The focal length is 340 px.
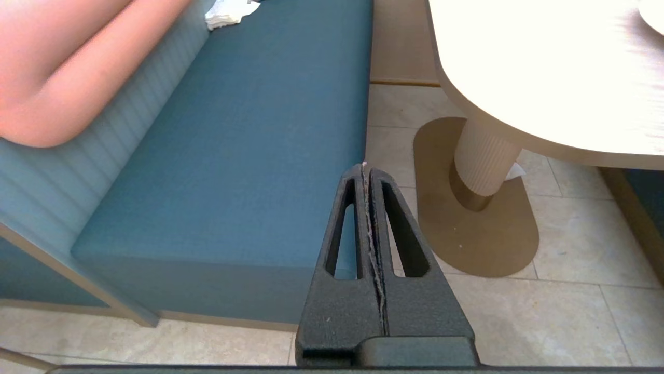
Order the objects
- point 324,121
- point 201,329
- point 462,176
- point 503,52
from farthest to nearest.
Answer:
point 462,176 > point 201,329 > point 324,121 > point 503,52

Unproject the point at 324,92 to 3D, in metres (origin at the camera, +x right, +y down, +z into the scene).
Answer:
(-0.019, -0.239, 0.806)

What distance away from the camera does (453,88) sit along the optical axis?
1.235 feet

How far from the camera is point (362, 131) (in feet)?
2.434

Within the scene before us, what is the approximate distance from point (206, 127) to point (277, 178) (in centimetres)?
23.1

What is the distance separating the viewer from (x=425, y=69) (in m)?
1.528

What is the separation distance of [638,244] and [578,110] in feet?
3.495

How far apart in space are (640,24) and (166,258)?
76.8cm

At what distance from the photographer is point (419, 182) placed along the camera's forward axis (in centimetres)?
121.9

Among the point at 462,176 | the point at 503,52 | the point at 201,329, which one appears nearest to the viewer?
the point at 503,52

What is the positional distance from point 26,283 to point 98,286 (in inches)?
10.38

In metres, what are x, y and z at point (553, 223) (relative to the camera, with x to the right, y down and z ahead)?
(0.744, 0.103, 1.139)

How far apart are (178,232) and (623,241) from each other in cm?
131.4

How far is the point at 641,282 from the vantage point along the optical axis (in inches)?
39.79

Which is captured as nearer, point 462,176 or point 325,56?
point 325,56

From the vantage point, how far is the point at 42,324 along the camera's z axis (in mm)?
903

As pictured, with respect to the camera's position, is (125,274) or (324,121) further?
(324,121)

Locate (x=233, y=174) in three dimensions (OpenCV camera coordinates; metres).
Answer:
(-0.191, -0.035, 0.648)

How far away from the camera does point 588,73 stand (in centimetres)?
39.2

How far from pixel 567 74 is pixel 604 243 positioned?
38.23 inches

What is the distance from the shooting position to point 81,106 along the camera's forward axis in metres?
0.508

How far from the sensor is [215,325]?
2.934 ft

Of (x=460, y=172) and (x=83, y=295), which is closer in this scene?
(x=83, y=295)
